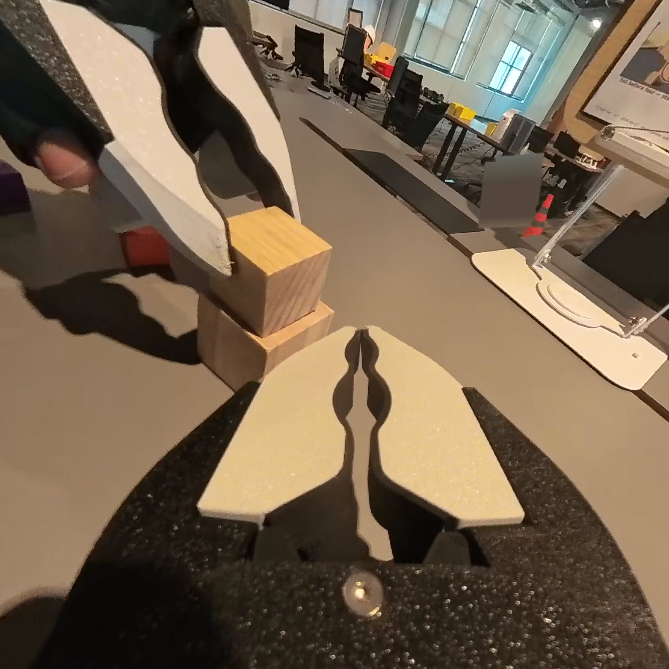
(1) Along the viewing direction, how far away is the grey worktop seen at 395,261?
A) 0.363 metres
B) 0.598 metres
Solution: A) 0.363 metres
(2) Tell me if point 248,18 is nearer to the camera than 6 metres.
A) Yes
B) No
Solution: A) Yes
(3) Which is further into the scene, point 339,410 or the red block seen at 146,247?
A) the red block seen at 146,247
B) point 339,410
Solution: A) the red block seen at 146,247
